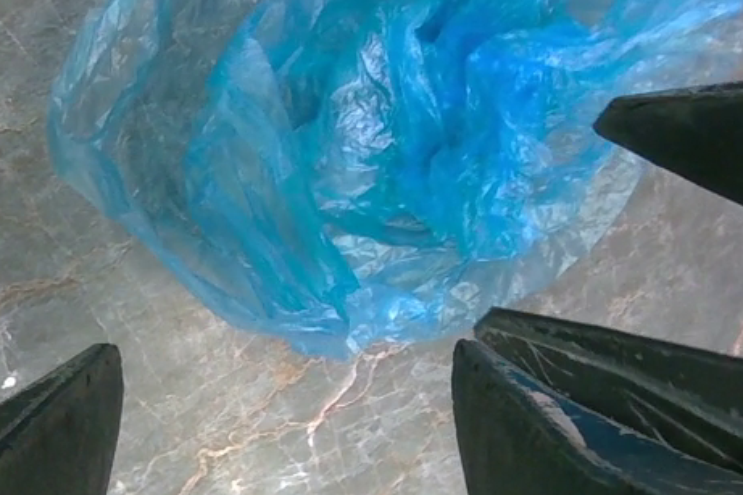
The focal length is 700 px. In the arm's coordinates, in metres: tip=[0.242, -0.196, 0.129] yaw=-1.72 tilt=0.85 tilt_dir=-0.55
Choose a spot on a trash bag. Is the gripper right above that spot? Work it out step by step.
Trash bag: pixel (360, 49)
Spot straight below the gripper: (153, 289)
Offset right in the image ≈ 0.071 m
Offset up in the image ≈ 0.087 m
Image right, in the arm's axes = (cos(yaw), sin(yaw)) = (cos(-1.72), sin(-1.72)) = (-0.149, -0.989)
Image up, in the arm's axes = (-sin(yaw), cos(yaw)) = (0.989, -0.149)
Move = offset right × image right + offset up × image up = 0.071 × (-0.149, -0.989) + 0.087 × (0.989, -0.149) = (0.075, -0.083) m
Goal = tip + move = (0.242, -0.196) + (0.075, -0.083) = (0.317, -0.279) m
Distance to move = √(0.075² + (-0.083)²) = 0.112 m
Lined up (within 0.02 m)? 0.112 ≥ 0.02, so no
